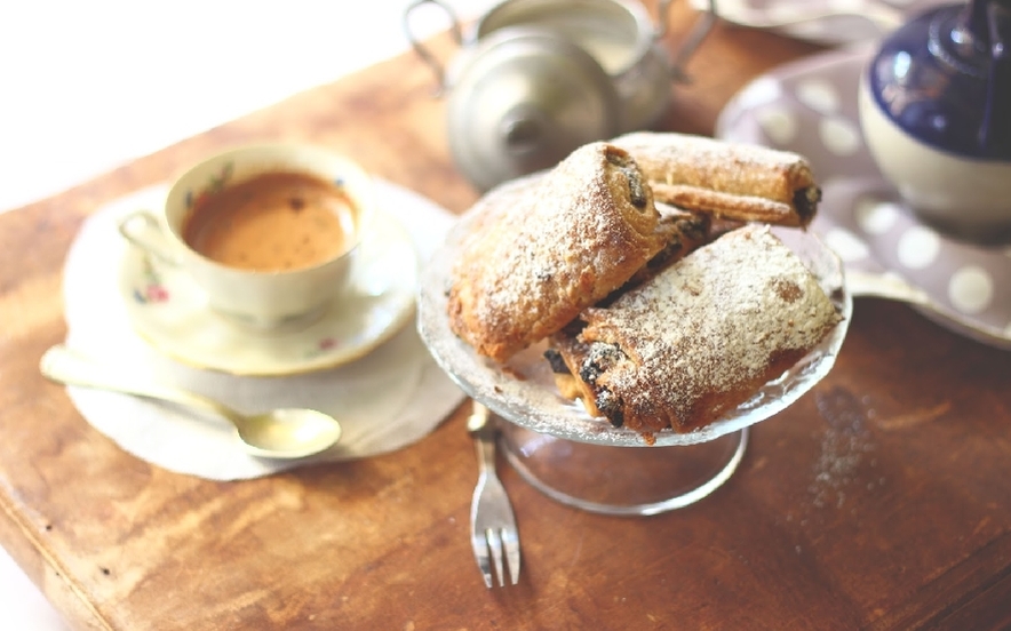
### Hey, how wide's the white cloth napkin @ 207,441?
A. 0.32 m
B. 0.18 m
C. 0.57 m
B

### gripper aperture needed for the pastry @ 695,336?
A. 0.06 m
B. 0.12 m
A

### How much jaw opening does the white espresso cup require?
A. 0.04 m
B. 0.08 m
B

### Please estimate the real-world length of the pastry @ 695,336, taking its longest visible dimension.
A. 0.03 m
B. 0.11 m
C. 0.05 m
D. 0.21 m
B

